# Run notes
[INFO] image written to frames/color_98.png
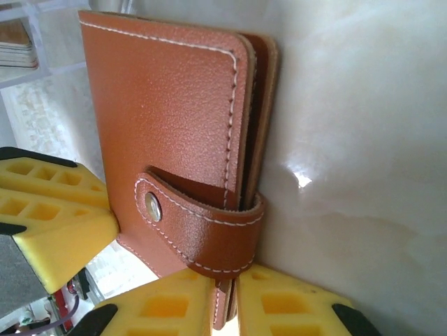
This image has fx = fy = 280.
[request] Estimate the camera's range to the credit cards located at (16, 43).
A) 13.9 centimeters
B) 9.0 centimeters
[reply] B
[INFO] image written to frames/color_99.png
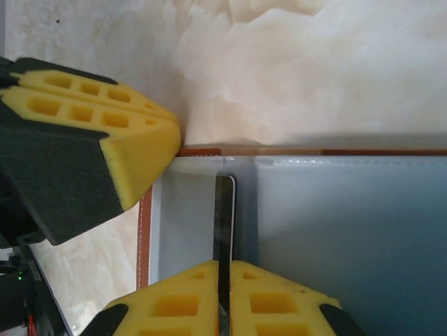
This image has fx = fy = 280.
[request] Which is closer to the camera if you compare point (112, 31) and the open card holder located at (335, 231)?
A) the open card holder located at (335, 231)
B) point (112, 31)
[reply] A
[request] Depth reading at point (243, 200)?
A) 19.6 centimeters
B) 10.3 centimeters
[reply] B
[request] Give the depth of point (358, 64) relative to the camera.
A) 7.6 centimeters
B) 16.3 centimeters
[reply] A
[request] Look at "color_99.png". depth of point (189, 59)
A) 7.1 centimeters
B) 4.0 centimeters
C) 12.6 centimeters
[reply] C
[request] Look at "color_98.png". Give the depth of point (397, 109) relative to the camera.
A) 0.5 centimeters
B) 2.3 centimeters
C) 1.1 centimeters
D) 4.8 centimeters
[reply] D
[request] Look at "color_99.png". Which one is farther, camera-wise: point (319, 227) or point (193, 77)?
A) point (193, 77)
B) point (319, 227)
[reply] A
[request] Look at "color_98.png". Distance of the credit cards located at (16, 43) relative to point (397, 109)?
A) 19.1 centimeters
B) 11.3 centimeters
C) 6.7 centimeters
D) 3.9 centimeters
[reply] B
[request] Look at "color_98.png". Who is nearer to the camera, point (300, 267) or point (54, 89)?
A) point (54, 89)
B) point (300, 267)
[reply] B
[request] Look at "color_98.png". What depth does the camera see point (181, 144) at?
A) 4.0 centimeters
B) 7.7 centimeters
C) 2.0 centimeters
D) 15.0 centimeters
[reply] B
